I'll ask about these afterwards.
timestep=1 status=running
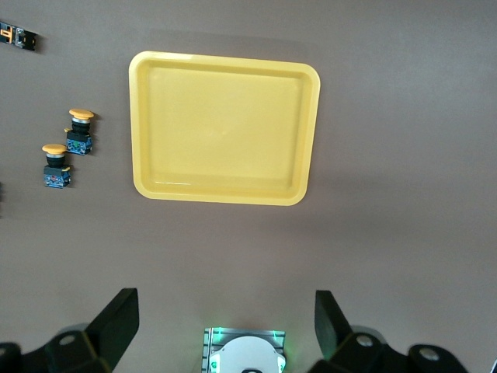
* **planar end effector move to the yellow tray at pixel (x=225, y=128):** Left by 3 centimetres / up by 12 centimetres.
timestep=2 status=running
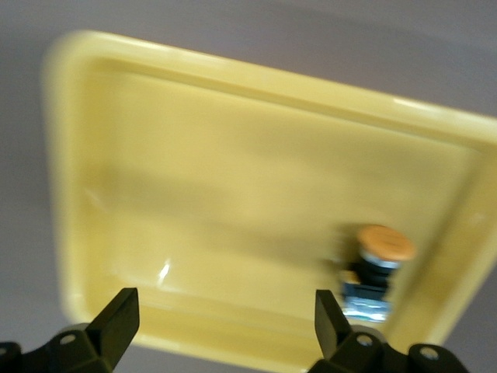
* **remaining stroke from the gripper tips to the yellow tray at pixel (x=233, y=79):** 4 centimetres.
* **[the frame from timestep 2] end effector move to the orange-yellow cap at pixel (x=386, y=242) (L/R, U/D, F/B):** Right by 12 centimetres / up by 1 centimetre / forward by 7 centimetres.
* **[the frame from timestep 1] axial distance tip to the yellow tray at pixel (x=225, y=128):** 43 centimetres.
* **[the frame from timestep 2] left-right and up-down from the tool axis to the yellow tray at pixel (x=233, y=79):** Right by 0 centimetres / up by 12 centimetres.
